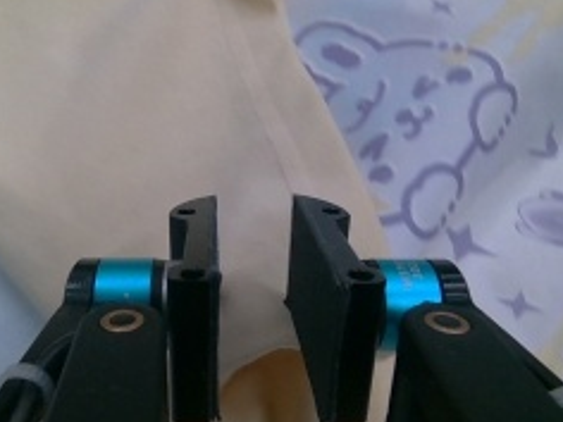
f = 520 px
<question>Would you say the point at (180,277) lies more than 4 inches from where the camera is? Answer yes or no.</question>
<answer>no</answer>
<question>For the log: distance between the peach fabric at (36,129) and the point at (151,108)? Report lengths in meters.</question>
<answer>~0.033 meters</answer>
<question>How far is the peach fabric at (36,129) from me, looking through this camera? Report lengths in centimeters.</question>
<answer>Around 13.9 centimeters.</answer>
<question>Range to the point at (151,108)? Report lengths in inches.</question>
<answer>That's 5.9 inches.</answer>
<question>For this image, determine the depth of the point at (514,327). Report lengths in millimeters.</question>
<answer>It's about 144 millimeters away.</answer>
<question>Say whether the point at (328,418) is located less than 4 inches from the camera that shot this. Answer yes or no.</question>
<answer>yes</answer>
